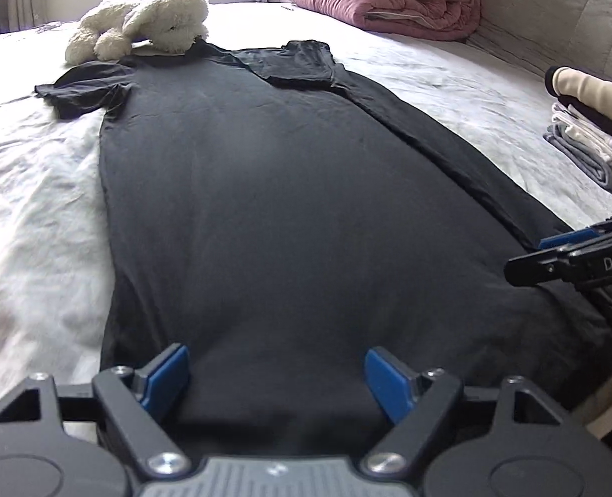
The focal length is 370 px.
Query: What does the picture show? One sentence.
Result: A robot gripper with blue pads is in front of a dark garment spread out on a bed, with a white plush toy, a pink quilt and a stack of folded fabric around it.
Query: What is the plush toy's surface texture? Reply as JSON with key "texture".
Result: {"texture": "fluffy"}
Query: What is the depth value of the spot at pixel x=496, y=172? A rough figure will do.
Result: 32 cm
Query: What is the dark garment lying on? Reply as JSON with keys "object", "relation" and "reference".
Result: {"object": "dark garment", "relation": "on", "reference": "bed"}
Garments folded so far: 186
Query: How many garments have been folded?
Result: 186 garments
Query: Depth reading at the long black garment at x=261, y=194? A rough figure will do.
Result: 24 cm
